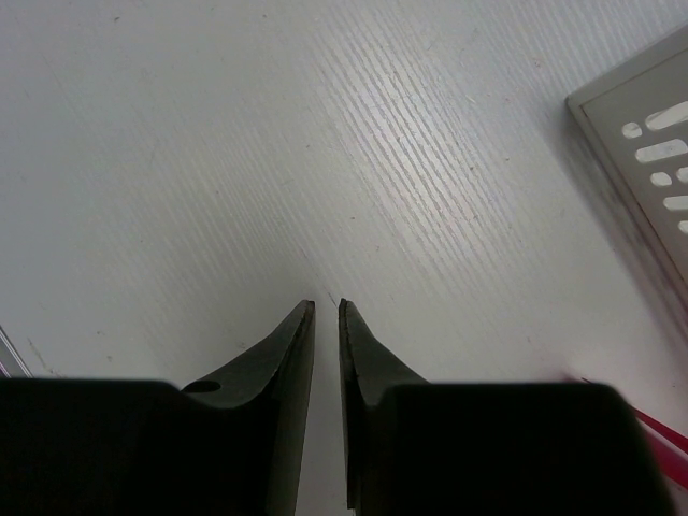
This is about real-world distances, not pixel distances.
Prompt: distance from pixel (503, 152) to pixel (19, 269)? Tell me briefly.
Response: 9.8 inches or so.

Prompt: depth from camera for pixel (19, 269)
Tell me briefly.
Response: Pixel (19, 269) sits about 8.4 inches away.

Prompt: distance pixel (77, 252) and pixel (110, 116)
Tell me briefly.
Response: Best guess: 2.7 inches.

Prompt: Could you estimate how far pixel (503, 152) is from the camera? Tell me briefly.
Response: It's roughly 8.0 inches from the lens.

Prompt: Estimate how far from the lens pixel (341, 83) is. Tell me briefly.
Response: Maybe 7.9 inches.

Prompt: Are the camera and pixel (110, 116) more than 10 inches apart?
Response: no

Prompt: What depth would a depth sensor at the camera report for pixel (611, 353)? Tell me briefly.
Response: About 8.2 inches from the camera.

